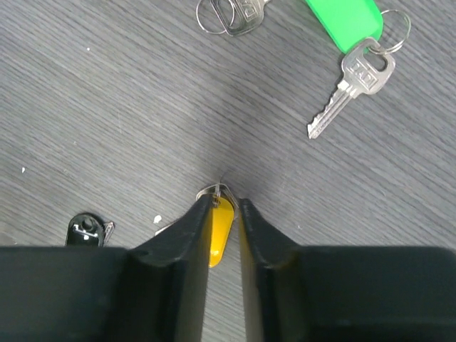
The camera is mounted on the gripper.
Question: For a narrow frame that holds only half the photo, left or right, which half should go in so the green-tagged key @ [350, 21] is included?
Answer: right

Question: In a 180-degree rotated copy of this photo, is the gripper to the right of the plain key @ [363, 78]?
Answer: yes

